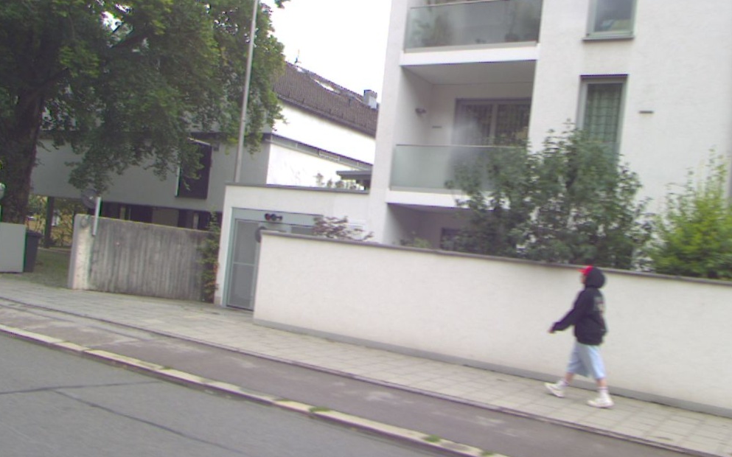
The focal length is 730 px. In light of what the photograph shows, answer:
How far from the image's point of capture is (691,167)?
40.7ft

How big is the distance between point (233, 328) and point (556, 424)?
6336mm

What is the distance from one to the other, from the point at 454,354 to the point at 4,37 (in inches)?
636

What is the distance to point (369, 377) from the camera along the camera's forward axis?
9064 mm

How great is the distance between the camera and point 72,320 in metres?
11.7

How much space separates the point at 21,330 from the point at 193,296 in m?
8.19

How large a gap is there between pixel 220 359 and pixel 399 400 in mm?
2748

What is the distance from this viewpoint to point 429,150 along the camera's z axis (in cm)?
1702

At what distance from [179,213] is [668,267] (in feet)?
85.9

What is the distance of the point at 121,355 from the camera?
933cm

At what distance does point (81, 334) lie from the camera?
10.5 metres

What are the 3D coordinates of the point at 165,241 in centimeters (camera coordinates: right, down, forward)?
(-482, 32, 1787)

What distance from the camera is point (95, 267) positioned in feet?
53.6

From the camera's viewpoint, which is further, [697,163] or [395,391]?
[697,163]

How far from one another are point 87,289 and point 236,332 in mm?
5988

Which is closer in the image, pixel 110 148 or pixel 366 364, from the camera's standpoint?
pixel 366 364

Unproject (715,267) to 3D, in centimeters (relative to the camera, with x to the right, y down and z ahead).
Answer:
(448, 49, 908)

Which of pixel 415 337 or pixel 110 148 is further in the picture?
pixel 110 148

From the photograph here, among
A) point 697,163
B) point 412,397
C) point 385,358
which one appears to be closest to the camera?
point 412,397

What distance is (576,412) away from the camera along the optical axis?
815cm

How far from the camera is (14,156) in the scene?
21.4 m

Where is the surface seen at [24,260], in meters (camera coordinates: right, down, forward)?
(-8.52, 0.80, 18.68)

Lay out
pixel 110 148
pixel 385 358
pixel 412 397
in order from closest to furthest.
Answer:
pixel 412 397 → pixel 385 358 → pixel 110 148
